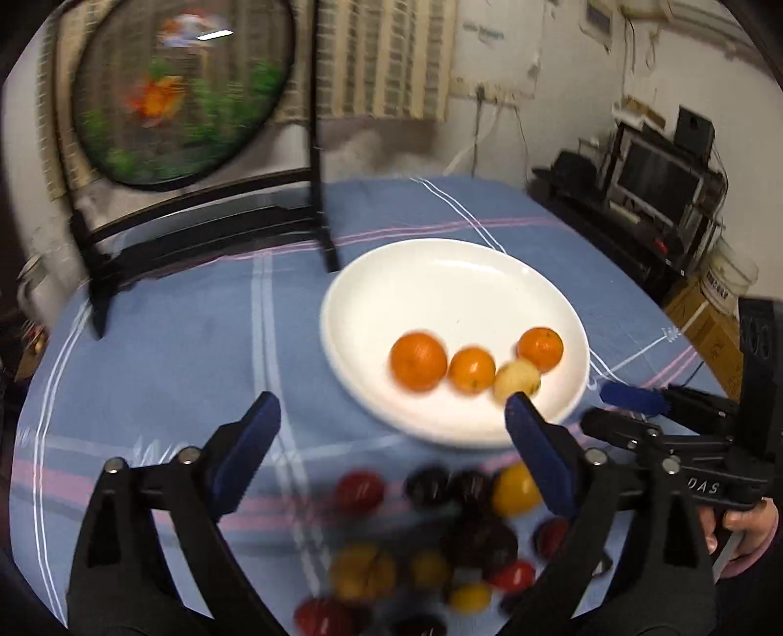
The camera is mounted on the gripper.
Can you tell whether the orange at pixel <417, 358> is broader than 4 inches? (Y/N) N
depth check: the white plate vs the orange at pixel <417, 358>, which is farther The white plate
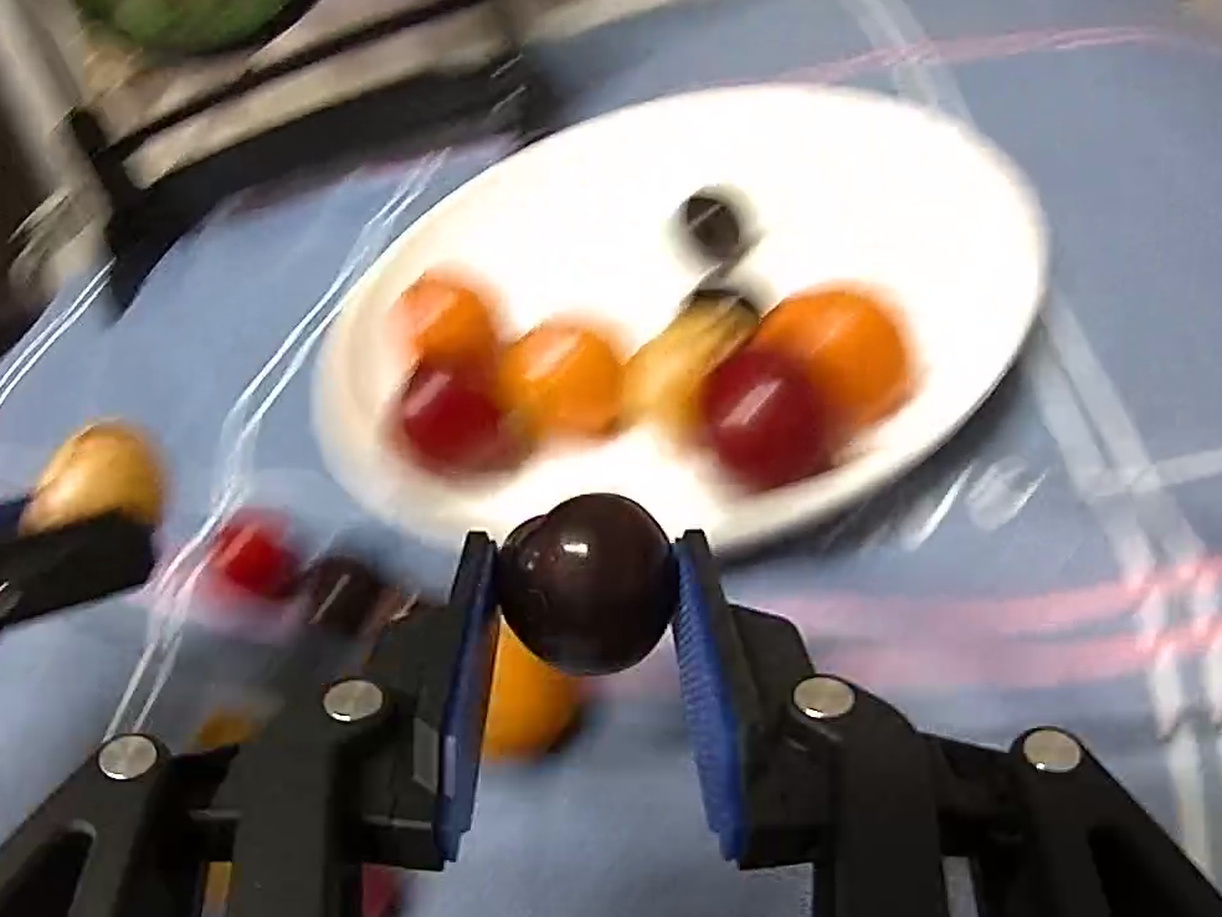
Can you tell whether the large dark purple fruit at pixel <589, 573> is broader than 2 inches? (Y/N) N
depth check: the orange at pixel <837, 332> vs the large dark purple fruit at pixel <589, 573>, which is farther The orange
